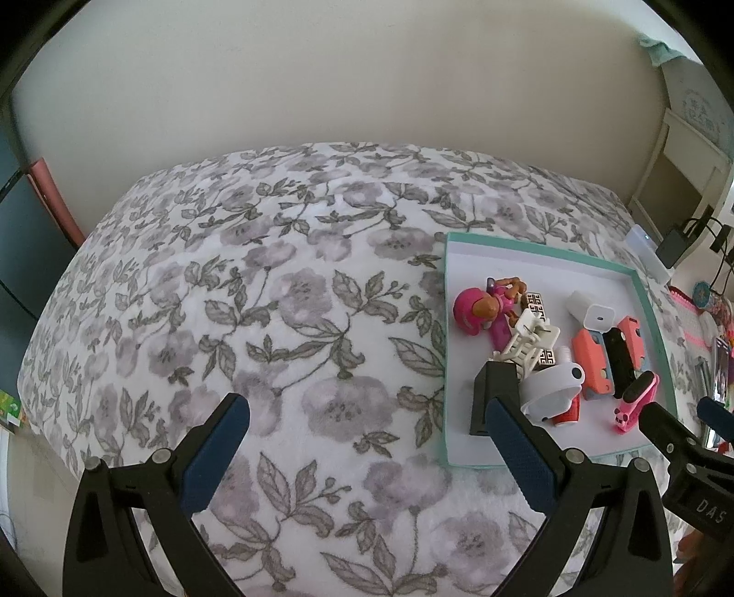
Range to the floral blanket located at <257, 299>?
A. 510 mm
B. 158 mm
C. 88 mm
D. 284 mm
D.
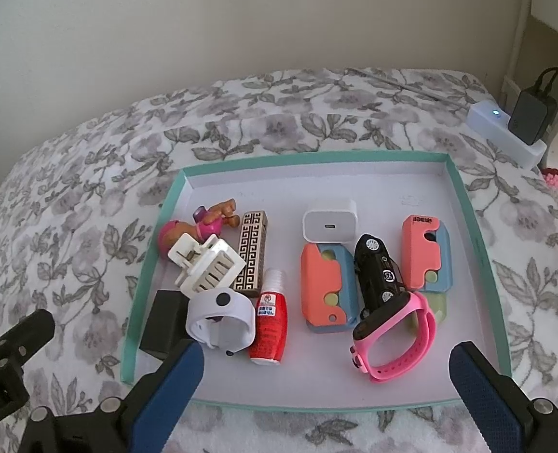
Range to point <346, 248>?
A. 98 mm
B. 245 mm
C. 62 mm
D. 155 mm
B.
